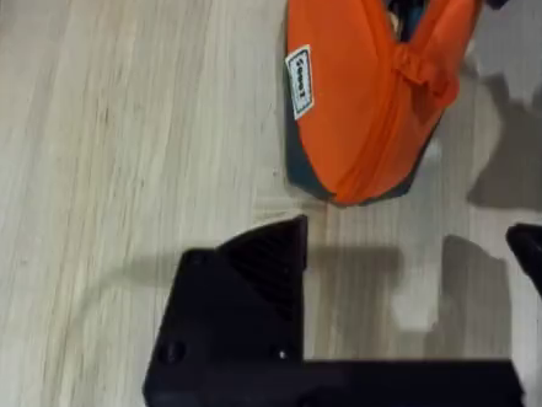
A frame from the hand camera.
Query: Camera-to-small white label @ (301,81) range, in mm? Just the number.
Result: 249
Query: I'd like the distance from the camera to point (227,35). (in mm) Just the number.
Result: 305
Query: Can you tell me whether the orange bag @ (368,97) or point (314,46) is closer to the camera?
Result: orange bag @ (368,97)
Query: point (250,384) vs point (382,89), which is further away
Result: point (382,89)
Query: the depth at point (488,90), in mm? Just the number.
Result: 294
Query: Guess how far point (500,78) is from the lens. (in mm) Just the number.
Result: 295
